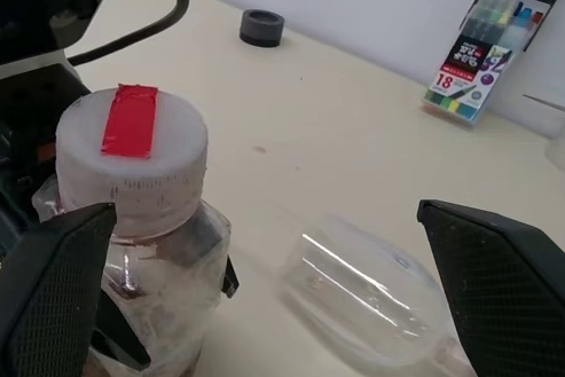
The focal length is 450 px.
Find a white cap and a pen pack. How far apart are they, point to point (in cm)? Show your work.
White cap: at (154, 191), depth ≈ 11.8 cm
Pen pack: at (508, 13), depth ≈ 54.0 cm
Difference across the image ≈ 41.7 cm
Depth difference = 54.0 - 11.8 = 42.2 cm
Total distance = √(difference across the image² + depth difference²) = √(41.7² + 42.2²) = 59.3 cm
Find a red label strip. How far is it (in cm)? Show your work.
Pixel: (131, 122)
Edges: (108, 118), (154, 123)
Span in the image = √((154 - 108)² + (123 - 118)²) = 46 px
True span ≈ 1.2 cm
Depth = focal length · true span / span in the image = 450 · 1.2 / 46 = 11.7 cm
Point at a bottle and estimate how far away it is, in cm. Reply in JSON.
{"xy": [166, 253], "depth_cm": 13.3}
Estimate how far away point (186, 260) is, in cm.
13.5
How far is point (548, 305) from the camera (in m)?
0.064
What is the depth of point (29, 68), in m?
0.167
